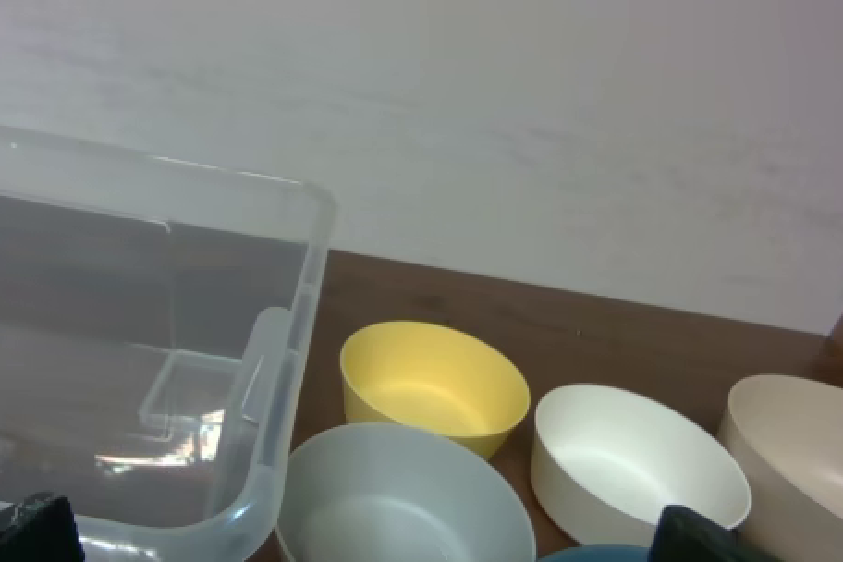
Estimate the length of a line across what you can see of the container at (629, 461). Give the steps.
Real size ≈ 11.8 cm
Edge pixels: (531, 460), (741, 472)
Apparent size = √((741 - 531)² + (472 - 460)²) = 210 px
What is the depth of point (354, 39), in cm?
50.2
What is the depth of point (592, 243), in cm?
59.0
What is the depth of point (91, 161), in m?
0.34
